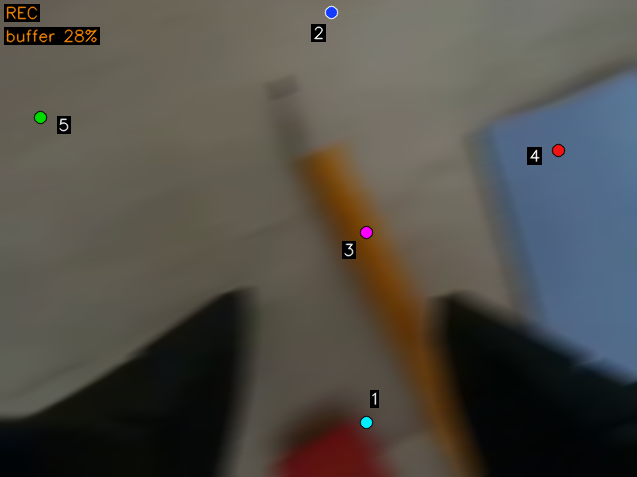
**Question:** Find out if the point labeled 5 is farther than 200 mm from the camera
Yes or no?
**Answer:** no

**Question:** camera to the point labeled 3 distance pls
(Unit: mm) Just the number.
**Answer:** 109

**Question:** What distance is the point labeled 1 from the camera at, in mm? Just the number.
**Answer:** 120

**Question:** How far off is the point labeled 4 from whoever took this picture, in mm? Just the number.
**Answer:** 115

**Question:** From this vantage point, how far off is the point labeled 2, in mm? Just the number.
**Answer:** 100

